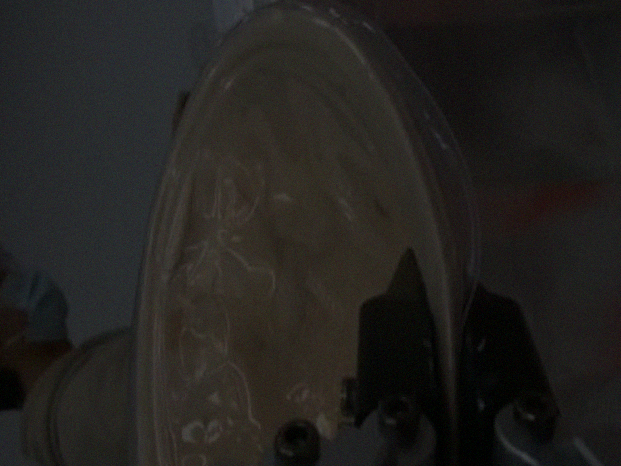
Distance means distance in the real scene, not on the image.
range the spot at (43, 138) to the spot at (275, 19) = 3.758m
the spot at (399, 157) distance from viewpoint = 0.135m
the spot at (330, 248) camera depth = 0.194m
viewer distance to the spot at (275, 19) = 0.176m
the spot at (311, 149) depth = 0.190m
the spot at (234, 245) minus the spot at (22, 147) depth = -3.306m
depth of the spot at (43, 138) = 3.528m
